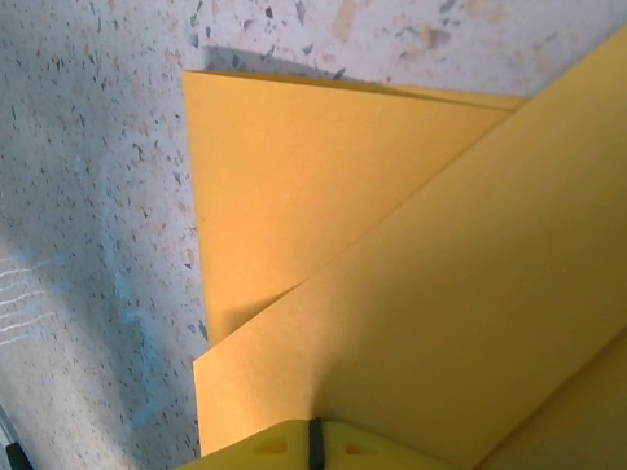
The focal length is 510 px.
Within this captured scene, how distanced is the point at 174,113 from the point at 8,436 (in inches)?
21.26

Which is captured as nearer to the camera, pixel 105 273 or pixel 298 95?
pixel 298 95

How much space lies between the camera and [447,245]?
0.201 feet

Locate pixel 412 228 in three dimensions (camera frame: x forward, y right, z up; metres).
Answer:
(0.064, 0.012, 0.001)

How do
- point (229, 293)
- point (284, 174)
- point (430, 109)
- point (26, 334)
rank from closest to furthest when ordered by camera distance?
1. point (430, 109)
2. point (284, 174)
3. point (229, 293)
4. point (26, 334)

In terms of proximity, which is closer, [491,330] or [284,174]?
[491,330]

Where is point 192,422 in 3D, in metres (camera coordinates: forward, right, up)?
(0.139, -0.034, -0.053)

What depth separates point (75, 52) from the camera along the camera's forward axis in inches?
5.39

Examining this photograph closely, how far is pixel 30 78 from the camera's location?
0.562 ft

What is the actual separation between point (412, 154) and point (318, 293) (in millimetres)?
28

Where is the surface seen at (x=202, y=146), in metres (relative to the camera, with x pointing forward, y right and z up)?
(0.095, -0.021, 0.016)

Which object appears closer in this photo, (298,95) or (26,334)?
(298,95)

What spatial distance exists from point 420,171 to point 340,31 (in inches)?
0.89

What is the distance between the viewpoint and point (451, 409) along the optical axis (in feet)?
0.22

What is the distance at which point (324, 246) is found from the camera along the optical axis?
77mm

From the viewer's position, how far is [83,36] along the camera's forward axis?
131 mm

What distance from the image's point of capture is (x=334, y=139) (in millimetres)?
71

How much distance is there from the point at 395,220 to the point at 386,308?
0.043ft

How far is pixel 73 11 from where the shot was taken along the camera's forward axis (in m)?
0.13

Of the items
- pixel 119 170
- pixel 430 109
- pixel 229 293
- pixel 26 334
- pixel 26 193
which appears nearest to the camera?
pixel 430 109

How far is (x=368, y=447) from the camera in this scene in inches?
2.98

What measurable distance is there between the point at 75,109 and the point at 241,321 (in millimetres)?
89

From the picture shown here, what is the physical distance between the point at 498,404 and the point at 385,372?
0.02m
